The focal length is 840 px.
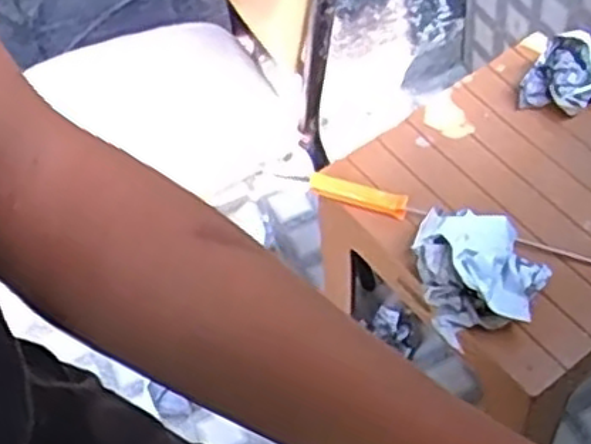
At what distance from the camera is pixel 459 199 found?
1.178 m

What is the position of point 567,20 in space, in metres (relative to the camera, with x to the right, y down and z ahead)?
(0.474, -0.351, 1.428)

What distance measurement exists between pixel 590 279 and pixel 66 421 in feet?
2.628

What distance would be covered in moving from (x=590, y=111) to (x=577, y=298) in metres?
0.307

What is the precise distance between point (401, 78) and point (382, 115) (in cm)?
9.6

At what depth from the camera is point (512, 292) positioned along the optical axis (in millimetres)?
1008

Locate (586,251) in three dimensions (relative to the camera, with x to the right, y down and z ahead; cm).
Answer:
(38.8, 3.9, 108.8)

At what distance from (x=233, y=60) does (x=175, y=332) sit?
109.8 cm

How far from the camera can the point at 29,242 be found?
0.332 metres

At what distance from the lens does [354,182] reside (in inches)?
46.96

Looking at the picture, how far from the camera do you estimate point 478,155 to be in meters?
1.204

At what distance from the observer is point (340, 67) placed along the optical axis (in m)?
1.770

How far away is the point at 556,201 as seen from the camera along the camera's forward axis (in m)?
1.144

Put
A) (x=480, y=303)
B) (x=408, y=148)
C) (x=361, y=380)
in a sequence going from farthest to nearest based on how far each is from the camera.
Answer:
(x=408, y=148)
(x=480, y=303)
(x=361, y=380)

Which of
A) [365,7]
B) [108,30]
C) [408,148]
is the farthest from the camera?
[365,7]

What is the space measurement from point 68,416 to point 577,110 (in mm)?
948

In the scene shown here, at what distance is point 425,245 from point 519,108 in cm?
33.5

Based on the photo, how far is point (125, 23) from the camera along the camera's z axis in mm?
1482

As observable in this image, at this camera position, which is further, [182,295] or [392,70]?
[392,70]

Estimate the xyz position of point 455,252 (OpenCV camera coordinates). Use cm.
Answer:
(19.1, 3.6, 99.0)

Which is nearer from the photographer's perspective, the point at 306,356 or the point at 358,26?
the point at 306,356

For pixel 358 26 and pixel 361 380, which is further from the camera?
pixel 358 26

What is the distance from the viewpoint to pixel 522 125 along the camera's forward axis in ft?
4.010
